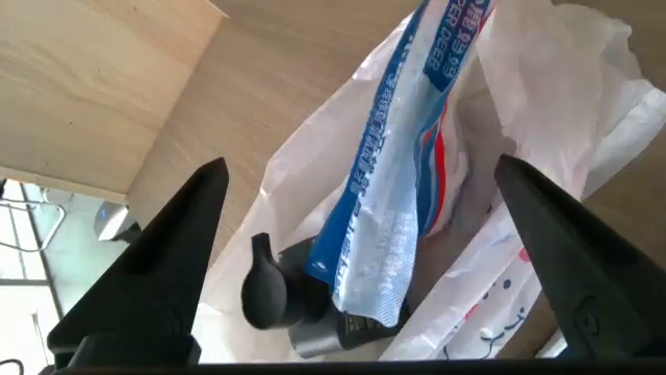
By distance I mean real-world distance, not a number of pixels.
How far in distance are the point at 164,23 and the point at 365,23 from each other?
287mm

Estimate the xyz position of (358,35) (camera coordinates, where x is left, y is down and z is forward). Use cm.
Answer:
(-2.7, -15.5, 35.4)

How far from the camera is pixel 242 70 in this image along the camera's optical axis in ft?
1.461

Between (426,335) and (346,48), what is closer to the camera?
(426,335)

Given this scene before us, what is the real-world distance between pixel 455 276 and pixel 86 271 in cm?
249.9

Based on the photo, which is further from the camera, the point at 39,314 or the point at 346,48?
the point at 39,314

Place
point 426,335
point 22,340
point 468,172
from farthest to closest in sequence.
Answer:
1. point 22,340
2. point 468,172
3. point 426,335

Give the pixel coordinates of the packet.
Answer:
(416,188)

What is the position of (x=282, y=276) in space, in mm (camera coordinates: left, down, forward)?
(25, 46, 172)

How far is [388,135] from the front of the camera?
14.9cm

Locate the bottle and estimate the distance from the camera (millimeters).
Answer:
(281,292), 170 millimeters

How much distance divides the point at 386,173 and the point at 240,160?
280 mm

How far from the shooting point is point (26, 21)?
37.6cm

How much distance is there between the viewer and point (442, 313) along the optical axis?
0.541 ft

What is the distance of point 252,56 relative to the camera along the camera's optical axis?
444 mm

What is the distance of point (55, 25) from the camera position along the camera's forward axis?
39.2 centimetres

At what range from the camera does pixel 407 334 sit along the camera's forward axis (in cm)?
16.9

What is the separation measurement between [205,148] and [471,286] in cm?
37.8

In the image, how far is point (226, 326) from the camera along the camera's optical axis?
275 millimetres
